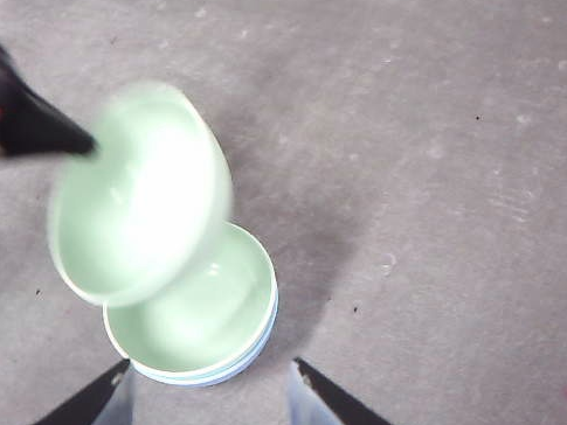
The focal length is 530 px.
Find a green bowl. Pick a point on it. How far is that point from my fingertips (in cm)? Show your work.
Where the fingertips would meet: at (212, 371), depth ≈ 13.4 cm
Green bowl: at (139, 208), depth ≈ 38.4 cm
Forward = object depth - fingertip depth = 38.4 - 13.4 = 25.0 cm
Right of the fingertips ≈ -5.3 cm
Down from the fingertips ≈ -7.1 cm
Total distance = √(forward² + right² + down²) = √(25.0² + (-5.3)² + (-7.1)²) = 26.5 cm
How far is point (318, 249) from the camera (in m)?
0.474
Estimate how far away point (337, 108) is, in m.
0.556
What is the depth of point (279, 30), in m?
0.641
